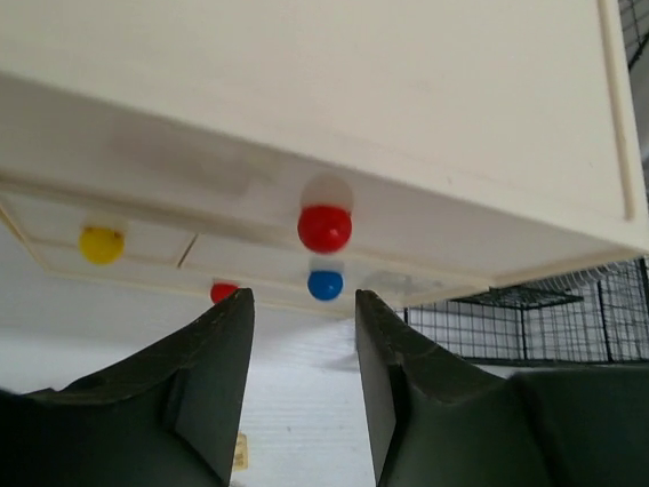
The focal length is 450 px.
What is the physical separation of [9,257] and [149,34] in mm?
249

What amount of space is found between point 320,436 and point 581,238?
0.25 metres

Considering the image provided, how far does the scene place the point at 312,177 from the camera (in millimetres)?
129

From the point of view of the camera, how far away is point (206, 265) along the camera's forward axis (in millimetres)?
238

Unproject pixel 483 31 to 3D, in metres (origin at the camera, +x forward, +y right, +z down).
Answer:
(0.158, 0.056, -0.075)

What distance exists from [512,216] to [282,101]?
0.08 m

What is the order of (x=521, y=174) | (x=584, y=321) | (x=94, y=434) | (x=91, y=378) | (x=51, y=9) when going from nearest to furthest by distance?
1. (x=94, y=434)
2. (x=91, y=378)
3. (x=51, y=9)
4. (x=521, y=174)
5. (x=584, y=321)

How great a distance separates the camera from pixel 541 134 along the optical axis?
0.16m

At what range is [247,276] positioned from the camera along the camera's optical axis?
25.6cm

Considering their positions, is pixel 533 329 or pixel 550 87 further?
pixel 533 329

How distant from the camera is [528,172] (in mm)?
149

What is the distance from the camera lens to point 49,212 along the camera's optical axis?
174 mm

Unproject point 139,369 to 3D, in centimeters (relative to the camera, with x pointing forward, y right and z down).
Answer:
(8.1, -3.4, 2.3)

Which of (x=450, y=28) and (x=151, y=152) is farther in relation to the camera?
(x=450, y=28)

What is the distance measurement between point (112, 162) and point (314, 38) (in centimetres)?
6.8

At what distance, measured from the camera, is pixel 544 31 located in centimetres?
17.3

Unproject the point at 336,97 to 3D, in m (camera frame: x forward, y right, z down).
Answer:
(0.124, 0.003, -0.040)

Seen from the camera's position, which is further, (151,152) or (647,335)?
(647,335)

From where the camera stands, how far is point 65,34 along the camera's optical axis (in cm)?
9.7

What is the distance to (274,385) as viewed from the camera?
0.34m

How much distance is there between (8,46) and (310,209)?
0.298 ft

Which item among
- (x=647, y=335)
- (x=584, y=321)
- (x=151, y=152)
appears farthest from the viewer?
(x=647, y=335)
